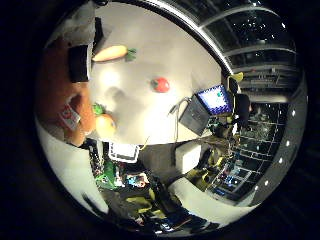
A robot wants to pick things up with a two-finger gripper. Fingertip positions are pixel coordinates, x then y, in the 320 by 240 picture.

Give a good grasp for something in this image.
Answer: [[160, 76], [161, 93]]

